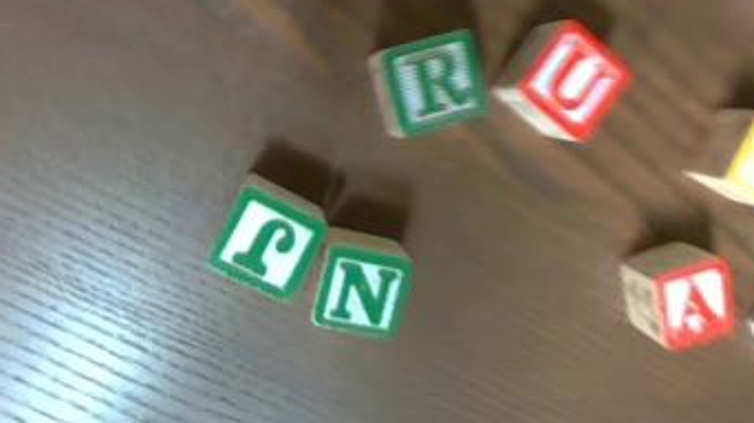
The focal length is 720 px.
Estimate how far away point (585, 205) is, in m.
0.29
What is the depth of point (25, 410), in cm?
25.7
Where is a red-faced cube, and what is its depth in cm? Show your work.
Pixel: (677, 278)
Edges: (626, 305), (730, 287)
Span in the image = √((730 − 626)² + (305 − 287)²) = 106 px
True span ≈ 4.0 cm
Distance from the camera = focal length × true span / span in the image = 720 × 4.0 / 106 = 27.2 cm
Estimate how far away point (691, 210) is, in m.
0.30
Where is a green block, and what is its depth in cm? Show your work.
Pixel: (274, 232)
Edges: (249, 286), (292, 194)
Span in the image = √((292 − 249)² + (286 − 194)²) = 102 px
True span ≈ 3.3 cm
Distance from the camera = focal length × true span / span in the image = 720 × 3.3 / 102 = 23.3 cm
